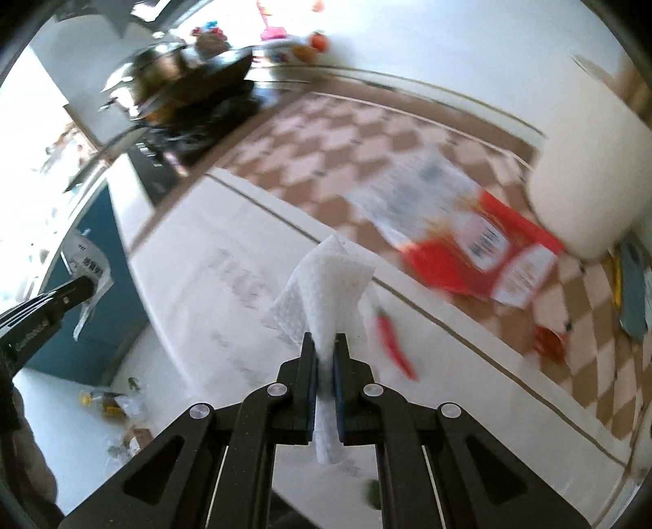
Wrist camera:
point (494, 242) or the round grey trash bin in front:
Round grey trash bin not visible.
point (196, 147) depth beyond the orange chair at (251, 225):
Not in the image.
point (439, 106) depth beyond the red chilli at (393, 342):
11.6 cm.
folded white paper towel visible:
Yes.
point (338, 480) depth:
16.6 cm.
